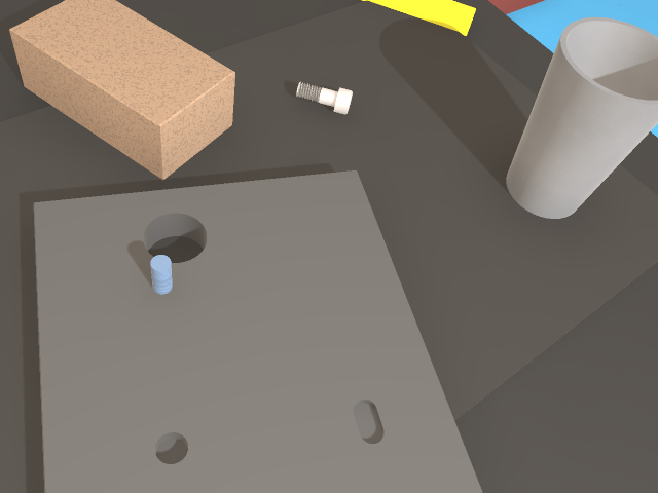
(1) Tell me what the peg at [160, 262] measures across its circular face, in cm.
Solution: 0.9
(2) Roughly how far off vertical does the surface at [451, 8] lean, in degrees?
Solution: 90
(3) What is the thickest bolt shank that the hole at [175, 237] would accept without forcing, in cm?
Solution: 3.1
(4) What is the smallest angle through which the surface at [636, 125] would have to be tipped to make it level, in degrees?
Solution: 84
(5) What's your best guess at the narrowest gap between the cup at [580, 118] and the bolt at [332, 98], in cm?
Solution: 10.7
